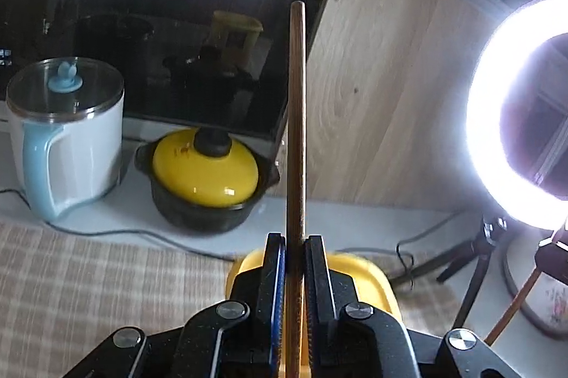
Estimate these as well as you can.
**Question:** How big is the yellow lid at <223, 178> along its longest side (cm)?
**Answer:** 14.1 cm

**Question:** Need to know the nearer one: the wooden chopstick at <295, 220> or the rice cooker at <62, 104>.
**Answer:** the wooden chopstick

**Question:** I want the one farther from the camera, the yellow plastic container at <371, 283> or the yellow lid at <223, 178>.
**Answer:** the yellow lid

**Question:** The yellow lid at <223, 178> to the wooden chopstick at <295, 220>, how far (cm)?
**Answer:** 30.5 cm

